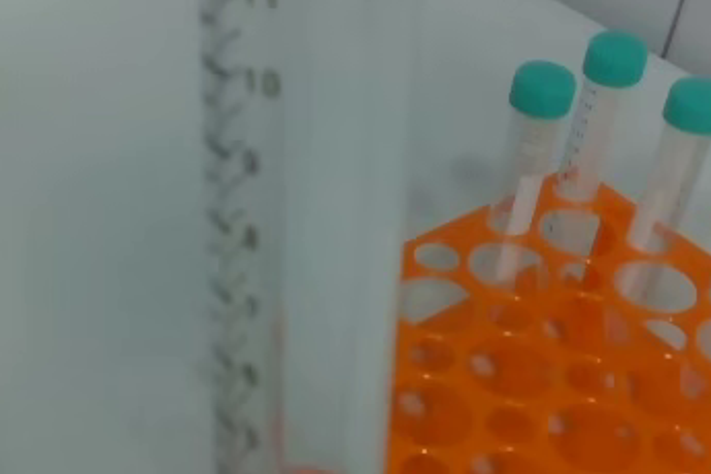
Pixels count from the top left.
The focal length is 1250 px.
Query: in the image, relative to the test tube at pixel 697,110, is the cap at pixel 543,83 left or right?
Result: left
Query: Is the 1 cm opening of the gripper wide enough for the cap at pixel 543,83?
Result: no
